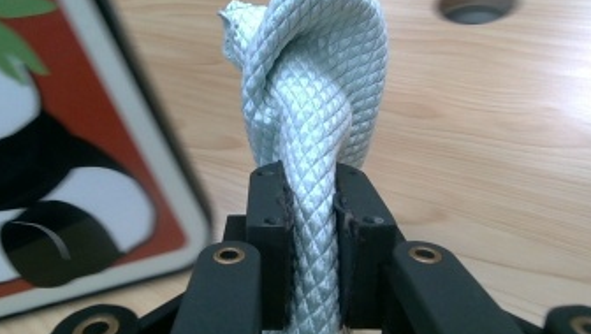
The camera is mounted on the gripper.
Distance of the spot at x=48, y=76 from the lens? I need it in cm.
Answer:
13.6 centimeters.
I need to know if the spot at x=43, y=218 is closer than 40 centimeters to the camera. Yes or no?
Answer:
Yes.
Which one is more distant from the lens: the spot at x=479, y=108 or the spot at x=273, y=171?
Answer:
The spot at x=479, y=108.
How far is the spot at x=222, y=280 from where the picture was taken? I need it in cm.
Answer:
6.4 centimeters.
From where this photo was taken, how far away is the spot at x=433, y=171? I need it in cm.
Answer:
18.8 centimeters.
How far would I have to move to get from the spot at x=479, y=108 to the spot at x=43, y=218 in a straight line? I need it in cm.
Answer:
21.8 centimeters.
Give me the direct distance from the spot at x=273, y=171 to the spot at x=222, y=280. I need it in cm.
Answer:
3.8 centimeters.
